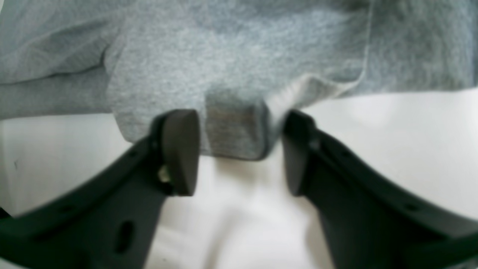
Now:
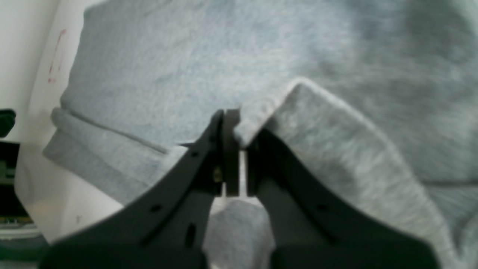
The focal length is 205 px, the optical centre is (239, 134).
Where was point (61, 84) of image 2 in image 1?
out of view
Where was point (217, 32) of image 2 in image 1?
out of view
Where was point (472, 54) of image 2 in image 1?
out of view
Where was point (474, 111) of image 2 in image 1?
out of view
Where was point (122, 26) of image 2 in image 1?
out of view
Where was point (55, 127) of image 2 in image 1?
out of view
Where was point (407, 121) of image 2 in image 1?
out of view
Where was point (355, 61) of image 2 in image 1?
out of view
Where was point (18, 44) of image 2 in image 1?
out of view
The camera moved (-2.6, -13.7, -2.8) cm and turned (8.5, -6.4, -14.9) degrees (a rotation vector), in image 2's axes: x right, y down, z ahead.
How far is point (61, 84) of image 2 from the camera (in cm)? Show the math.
In image 1: out of view, so can't triangulate
Estimated depth ~ 51.6 cm
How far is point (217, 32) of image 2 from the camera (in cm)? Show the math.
In image 1: out of view, so can't triangulate
Estimated depth ~ 25.0 cm
